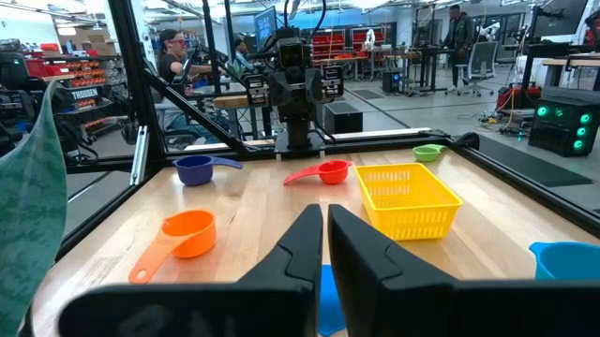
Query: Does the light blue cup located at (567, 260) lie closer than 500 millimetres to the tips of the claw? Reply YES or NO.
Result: YES
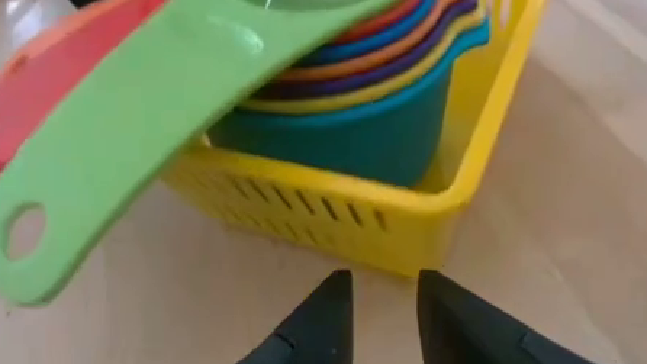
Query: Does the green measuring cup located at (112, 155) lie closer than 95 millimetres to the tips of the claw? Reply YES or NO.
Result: YES
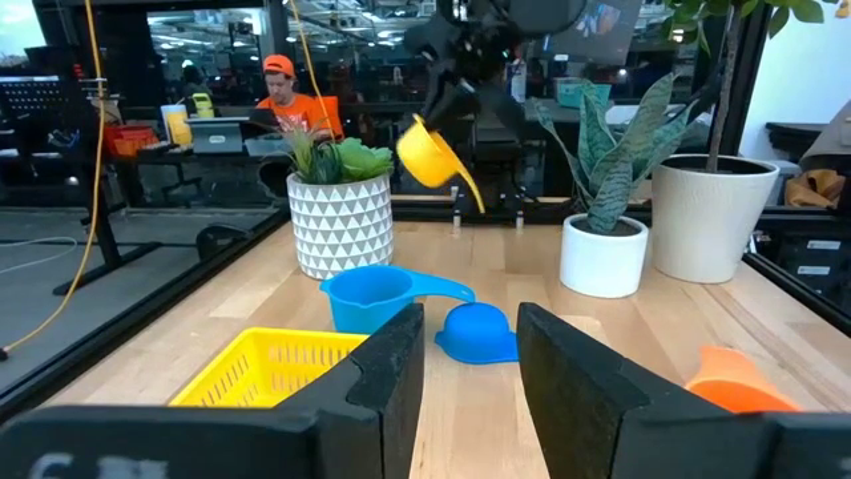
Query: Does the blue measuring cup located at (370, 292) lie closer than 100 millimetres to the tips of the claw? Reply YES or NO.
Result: NO
